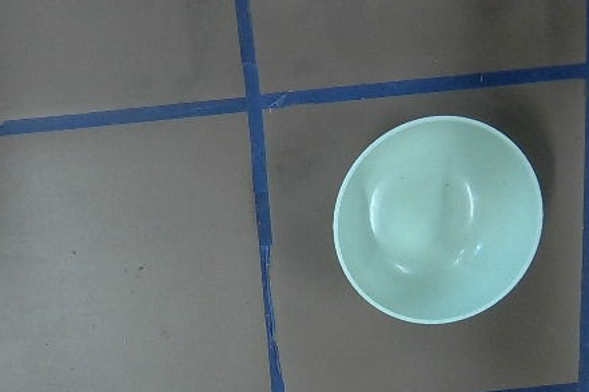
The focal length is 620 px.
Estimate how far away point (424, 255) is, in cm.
45.7
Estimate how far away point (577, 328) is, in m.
0.478
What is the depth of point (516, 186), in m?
0.411
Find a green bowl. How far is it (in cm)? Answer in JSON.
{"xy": [438, 215], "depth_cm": 45.2}
